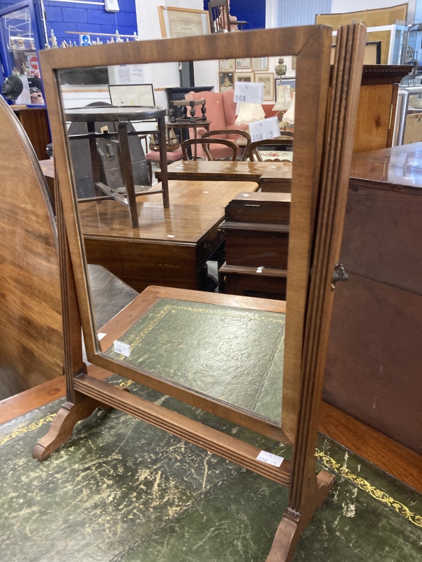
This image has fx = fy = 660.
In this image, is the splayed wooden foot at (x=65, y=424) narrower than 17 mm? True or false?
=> false
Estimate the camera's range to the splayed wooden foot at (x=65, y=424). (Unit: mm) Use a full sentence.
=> Along the camera's viewing axis, the splayed wooden foot at (x=65, y=424) is 953 mm out.
